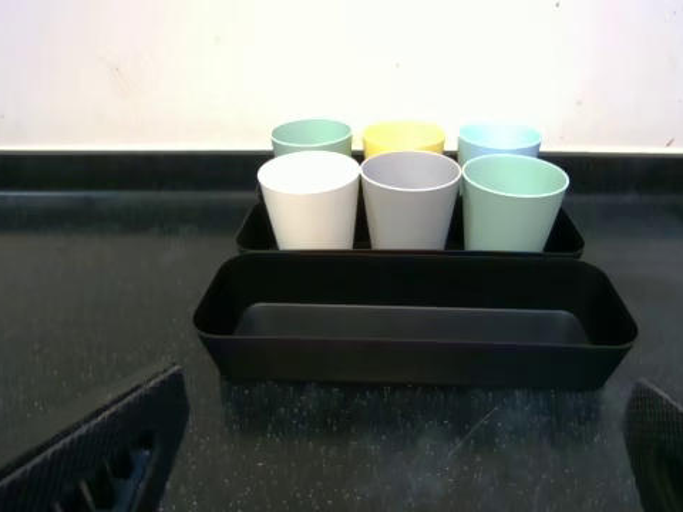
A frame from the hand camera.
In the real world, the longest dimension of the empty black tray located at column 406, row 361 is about 0.271 m.
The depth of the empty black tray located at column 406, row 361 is 0.276 m.
